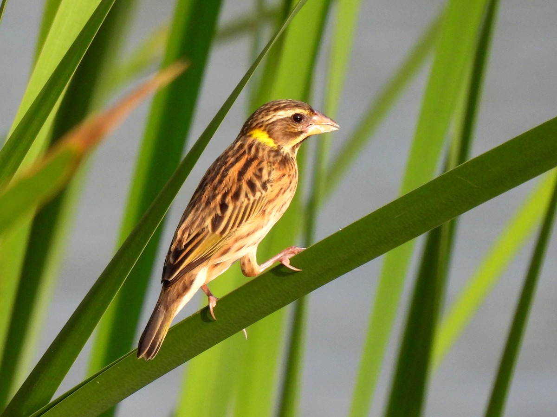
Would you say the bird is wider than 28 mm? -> yes
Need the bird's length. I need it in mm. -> About 130 mm.
